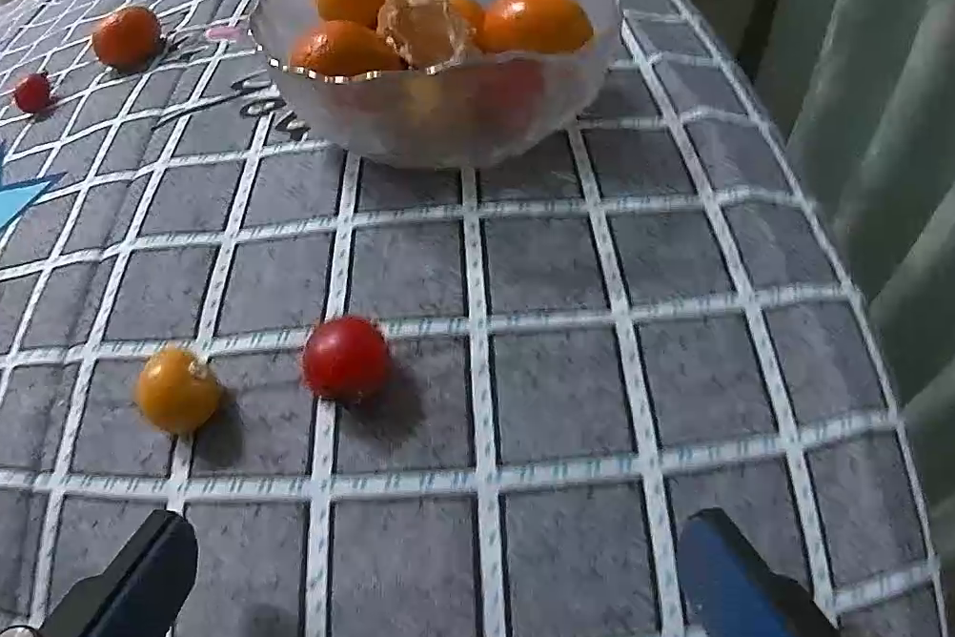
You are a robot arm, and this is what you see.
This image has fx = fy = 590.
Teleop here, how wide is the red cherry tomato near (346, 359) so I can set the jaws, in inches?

~0.8 in

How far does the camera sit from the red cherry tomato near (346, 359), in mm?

~135 mm

